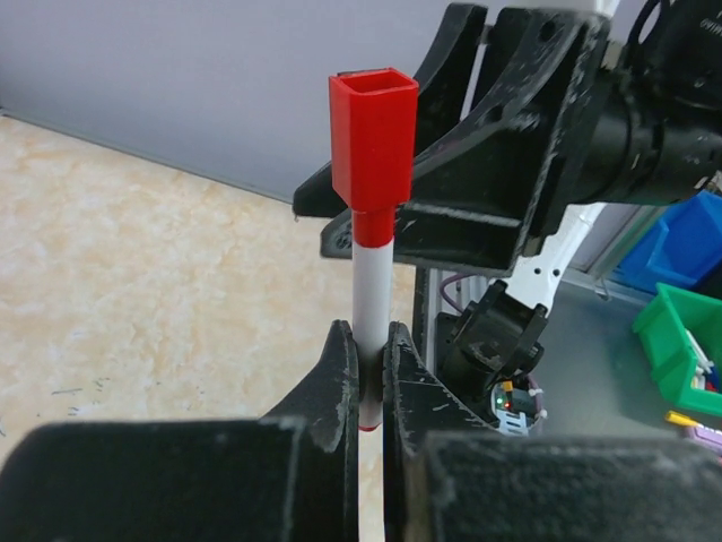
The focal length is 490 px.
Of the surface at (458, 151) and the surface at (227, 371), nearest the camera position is the surface at (458, 151).
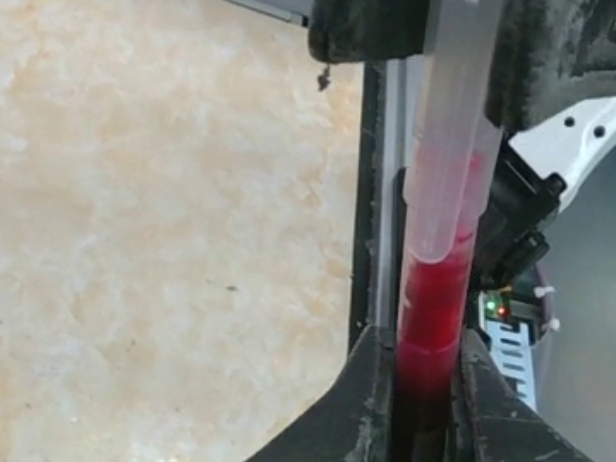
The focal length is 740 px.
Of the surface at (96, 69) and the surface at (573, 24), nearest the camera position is the surface at (573, 24).
